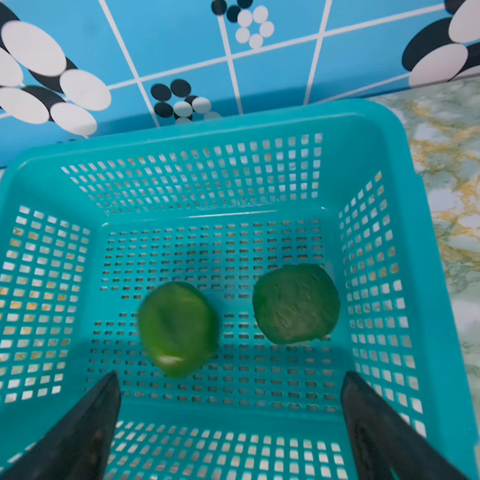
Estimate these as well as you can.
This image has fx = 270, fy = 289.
> Quick check: fingertips to the teal basket at <204, 204>, along the approach axis, how far? Answer in a sentence.
Measured along the approach axis, the fingertips are short of the teal basket at <204, 204> by 22.1 centimeters.
> if the hand moves 7 centimeters straight ahead, does it still fall short of the green fruit at <177, 317>
Return a boolean.
True
> how much left or right till im lined up with the teal basket at <204, 204>
Answer in a sentence.
The lateral offset of the teal basket at <204, 204> from the gripper fingertips is 2.2 centimeters to the left.
> Tell me which way, left or right, the TCP should go for the green fruit at <177, 317>. Answer in a sentence.
With respect to the fingers, the green fruit at <177, 317> is located on the left.
